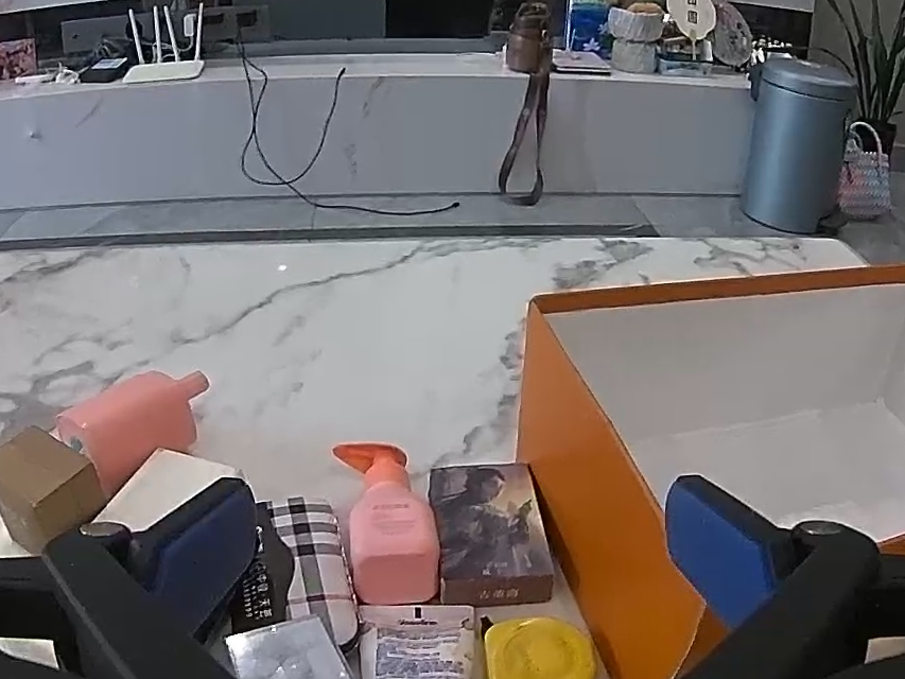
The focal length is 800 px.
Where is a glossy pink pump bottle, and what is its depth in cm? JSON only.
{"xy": [389, 543], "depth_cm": 36.2}
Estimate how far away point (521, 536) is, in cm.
39.3
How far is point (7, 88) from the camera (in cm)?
177.8
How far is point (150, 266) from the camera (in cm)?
69.6
